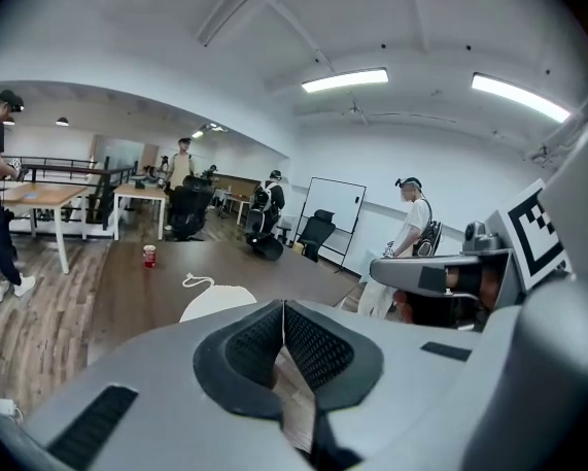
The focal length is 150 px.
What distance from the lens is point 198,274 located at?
0.595 m

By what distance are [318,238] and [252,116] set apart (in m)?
2.616

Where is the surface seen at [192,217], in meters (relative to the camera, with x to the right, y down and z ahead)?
(-1.402, -0.227, 1.872)

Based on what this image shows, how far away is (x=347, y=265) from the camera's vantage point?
3.057 metres

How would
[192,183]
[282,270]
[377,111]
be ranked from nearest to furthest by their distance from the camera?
[282,270]
[192,183]
[377,111]

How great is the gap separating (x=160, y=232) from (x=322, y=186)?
310.1 cm

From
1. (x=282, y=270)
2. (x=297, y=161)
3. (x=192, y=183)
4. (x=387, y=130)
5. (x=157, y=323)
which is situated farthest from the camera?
(x=297, y=161)

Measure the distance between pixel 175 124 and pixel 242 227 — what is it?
511.2 centimetres

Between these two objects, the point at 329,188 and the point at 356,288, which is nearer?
the point at 356,288

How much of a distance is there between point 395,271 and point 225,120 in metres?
3.110

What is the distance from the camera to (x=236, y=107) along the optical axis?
2.149 metres

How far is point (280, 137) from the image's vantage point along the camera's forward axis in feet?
10.225

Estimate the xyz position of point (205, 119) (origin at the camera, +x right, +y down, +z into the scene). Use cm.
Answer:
(-145.2, -192.8, 192.8)

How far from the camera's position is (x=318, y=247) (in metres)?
2.039

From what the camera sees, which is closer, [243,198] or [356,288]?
[356,288]

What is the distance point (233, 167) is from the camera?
532.0cm

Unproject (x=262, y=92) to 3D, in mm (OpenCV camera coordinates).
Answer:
(-592, -2842, 2317)

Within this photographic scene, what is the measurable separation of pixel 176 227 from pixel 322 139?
3.389 metres

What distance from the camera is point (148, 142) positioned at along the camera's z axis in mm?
3721

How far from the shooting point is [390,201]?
2.497 metres

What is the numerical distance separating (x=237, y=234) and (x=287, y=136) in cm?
262.6

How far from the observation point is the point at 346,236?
2.878 m

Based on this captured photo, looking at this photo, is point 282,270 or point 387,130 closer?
point 282,270
